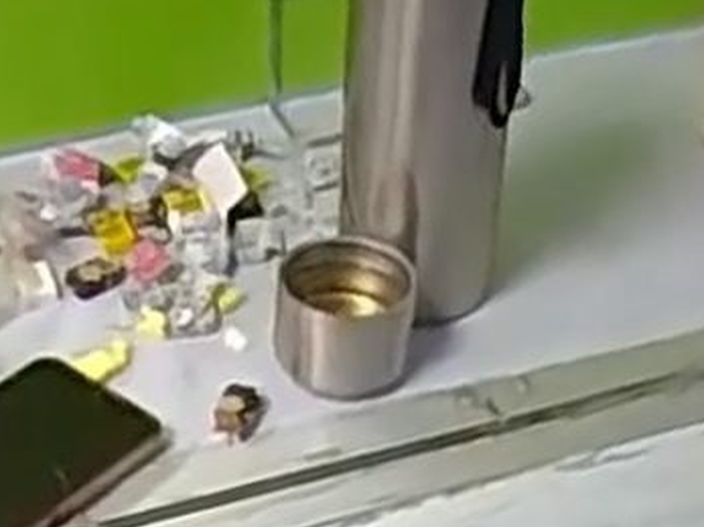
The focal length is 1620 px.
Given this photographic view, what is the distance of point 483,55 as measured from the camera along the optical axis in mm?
695

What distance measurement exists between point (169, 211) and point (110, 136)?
0.255 feet

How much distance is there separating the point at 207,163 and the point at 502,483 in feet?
0.799

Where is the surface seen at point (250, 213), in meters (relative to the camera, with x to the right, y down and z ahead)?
(-0.051, -0.025, 0.818)

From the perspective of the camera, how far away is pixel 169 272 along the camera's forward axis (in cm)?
78.8

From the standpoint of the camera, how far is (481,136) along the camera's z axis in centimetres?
71.7

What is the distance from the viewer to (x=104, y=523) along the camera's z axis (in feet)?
2.202

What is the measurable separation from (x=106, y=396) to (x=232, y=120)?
8.87 inches

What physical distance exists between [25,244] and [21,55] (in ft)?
0.372

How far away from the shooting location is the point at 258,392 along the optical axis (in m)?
0.728

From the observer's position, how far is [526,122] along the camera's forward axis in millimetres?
910

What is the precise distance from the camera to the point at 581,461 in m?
0.712

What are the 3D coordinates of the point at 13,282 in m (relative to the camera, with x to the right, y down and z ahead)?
(-0.161, 0.009, 0.775)

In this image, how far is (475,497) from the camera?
0.695 meters

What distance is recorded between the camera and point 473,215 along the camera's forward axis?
74.7 cm

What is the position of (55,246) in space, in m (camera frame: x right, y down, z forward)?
(-0.146, -0.008, 0.801)
